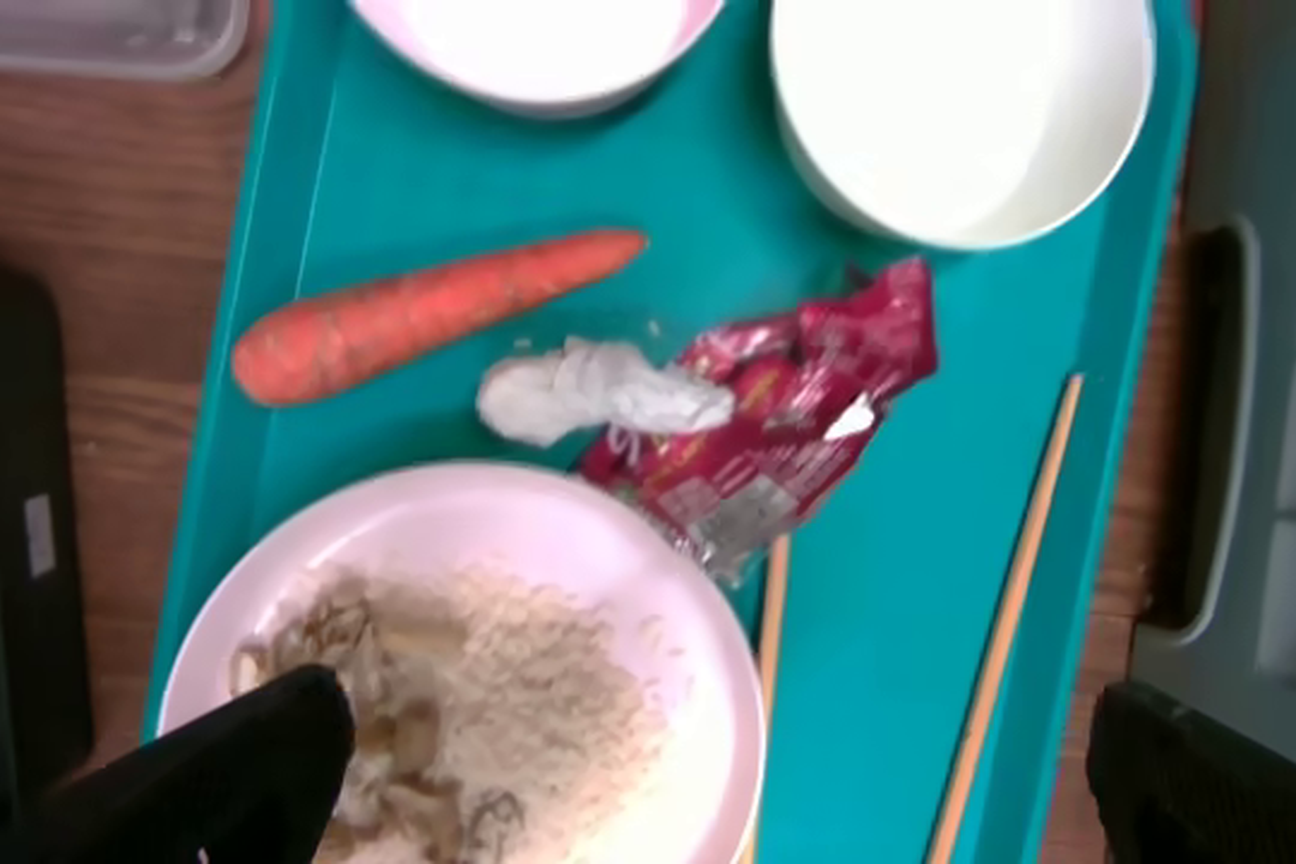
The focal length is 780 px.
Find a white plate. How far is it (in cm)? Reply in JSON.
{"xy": [670, 627], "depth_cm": 25.8}
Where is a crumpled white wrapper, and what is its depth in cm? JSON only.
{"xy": [591, 392], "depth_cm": 23.9}
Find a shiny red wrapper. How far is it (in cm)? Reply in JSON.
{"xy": [778, 421], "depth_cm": 25.2}
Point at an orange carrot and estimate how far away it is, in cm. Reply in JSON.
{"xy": [433, 313], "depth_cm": 23.6}
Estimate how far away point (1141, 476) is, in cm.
30.2
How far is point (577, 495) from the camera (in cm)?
24.3
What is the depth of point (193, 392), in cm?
25.1
